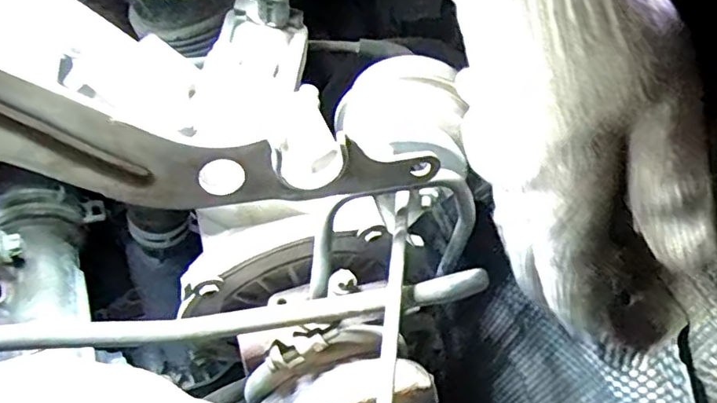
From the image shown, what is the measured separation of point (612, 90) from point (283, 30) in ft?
0.516

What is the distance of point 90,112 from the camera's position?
0.193 metres

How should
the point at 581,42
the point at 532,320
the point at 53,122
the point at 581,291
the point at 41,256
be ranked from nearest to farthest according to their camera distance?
1. the point at 53,122
2. the point at 581,42
3. the point at 581,291
4. the point at 41,256
5. the point at 532,320

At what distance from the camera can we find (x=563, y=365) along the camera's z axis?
343 mm

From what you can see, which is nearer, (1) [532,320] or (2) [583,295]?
(2) [583,295]

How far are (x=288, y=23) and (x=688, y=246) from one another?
199mm

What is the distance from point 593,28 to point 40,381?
232 mm

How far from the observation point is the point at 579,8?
0.217 meters

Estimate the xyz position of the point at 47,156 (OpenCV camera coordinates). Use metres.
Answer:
(-0.108, -0.015, 0.204)

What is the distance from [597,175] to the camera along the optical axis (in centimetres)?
22.8

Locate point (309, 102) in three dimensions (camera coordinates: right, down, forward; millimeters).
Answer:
(-24, -48, 296)

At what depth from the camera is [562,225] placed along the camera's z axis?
238 millimetres

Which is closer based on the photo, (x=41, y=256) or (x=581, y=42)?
(x=581, y=42)

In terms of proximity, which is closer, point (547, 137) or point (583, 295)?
point (547, 137)

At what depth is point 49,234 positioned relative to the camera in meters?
0.334

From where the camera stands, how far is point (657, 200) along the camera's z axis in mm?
220

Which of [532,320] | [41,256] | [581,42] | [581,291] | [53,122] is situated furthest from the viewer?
[532,320]

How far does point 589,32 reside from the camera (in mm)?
216

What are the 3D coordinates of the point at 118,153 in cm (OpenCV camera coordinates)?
(-8.5, -1.7, 21.0)

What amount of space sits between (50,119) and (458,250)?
0.203 m

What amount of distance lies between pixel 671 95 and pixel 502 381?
27.3cm

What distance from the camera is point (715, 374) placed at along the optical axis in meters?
0.243

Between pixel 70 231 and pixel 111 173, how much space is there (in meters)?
0.156
